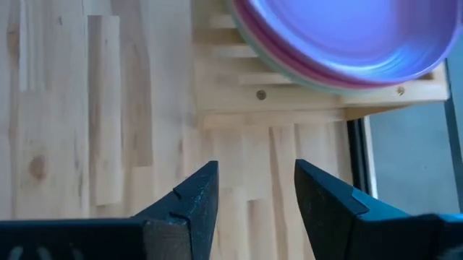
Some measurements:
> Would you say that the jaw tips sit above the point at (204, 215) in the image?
Yes.
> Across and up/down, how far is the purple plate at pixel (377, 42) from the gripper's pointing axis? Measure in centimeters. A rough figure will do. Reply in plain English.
Shift 10 centimetres right and 6 centimetres up.
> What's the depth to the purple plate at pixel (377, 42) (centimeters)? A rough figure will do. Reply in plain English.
Maybe 18 centimetres.
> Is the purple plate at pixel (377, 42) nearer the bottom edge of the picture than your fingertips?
No.
